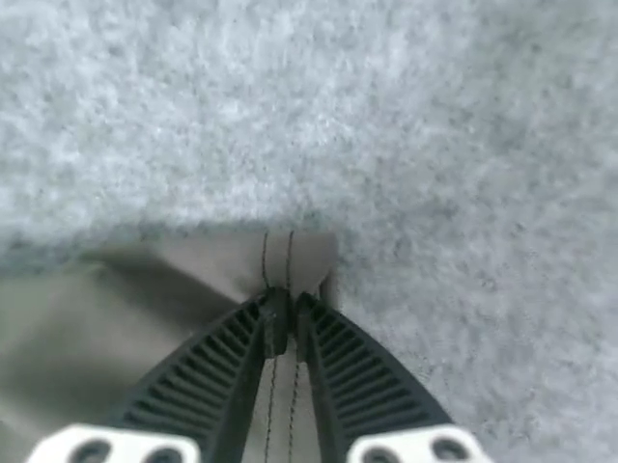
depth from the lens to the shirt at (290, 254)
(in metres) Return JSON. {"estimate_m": 0.121}
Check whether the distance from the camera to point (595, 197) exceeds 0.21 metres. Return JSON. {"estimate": false}
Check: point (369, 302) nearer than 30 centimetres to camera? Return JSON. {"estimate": true}
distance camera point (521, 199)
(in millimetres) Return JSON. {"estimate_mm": 124}
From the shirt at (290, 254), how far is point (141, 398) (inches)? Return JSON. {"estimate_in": 2.1}
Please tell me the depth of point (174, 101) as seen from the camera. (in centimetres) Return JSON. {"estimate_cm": 11.4}
